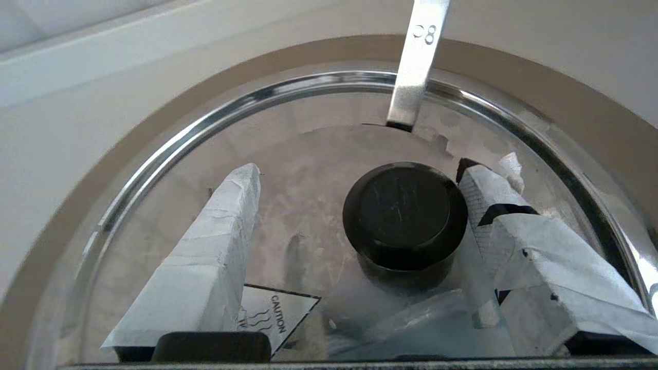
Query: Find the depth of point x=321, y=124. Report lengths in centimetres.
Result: About 18.4 centimetres
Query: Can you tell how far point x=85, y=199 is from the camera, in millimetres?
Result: About 180 millimetres
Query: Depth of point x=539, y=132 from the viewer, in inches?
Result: About 5.9 inches
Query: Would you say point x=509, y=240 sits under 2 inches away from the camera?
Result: Nope
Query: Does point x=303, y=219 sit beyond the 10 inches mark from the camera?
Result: Nope
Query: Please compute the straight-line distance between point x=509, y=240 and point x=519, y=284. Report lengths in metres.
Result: About 0.011 metres
